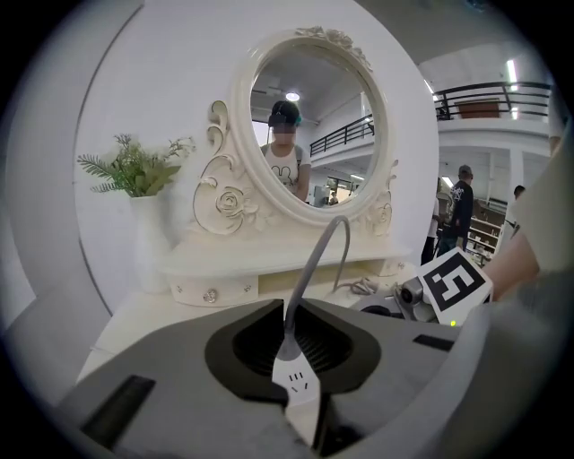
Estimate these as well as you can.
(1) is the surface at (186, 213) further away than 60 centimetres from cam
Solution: No
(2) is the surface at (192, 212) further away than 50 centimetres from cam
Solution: No
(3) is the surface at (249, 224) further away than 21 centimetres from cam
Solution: Yes
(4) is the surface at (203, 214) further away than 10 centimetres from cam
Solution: Yes
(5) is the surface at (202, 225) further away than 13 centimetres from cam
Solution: Yes
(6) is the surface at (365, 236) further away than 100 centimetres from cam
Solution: No
